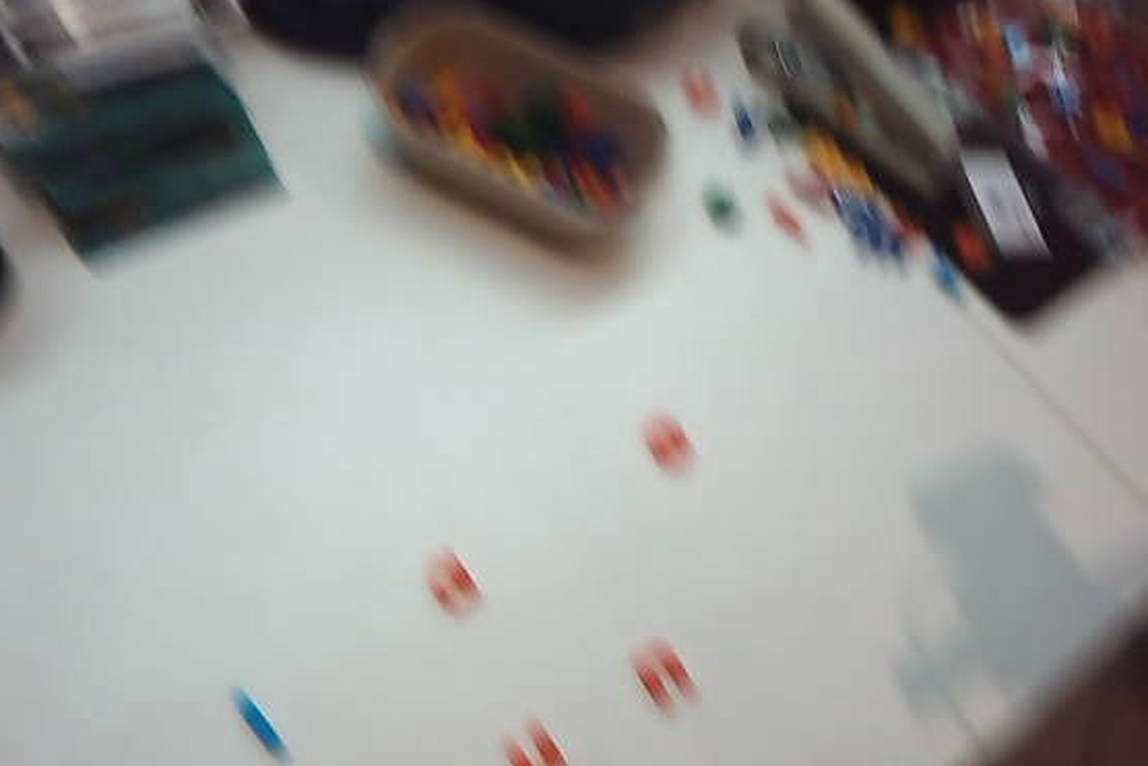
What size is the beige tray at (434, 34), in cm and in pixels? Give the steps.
Real size ≈ 19.0 cm
Edge pixels: (372, 49), (646, 184)
Apparent size = √((646 − 372)² + (184 − 49)²) = 305 px
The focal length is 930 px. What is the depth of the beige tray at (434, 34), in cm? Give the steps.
Depth = focal length × real size ÷ apparent size = 930 × 19.0 ÷ 305 = 57.9 cm
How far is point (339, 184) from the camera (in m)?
0.593
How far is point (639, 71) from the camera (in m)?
0.676
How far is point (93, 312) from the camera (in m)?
0.530
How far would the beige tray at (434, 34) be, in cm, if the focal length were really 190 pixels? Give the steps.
Depth = focal length × real size ÷ apparent size = 190 × 19.0 ÷ 305 = 11.8 cm
